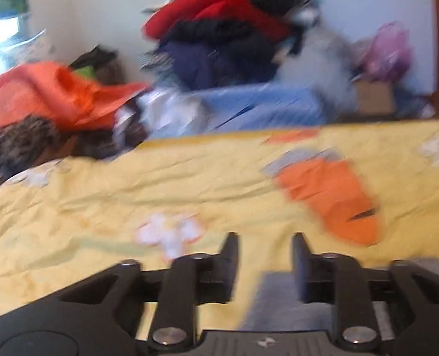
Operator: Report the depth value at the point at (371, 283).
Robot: Around 84 millimeters
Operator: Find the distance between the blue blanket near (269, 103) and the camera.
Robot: Around 626 millimeters
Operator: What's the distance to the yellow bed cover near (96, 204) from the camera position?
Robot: Around 364 millimeters
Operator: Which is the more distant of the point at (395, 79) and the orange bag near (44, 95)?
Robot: The point at (395, 79)
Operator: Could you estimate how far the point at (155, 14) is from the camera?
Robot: Around 1523 millimeters
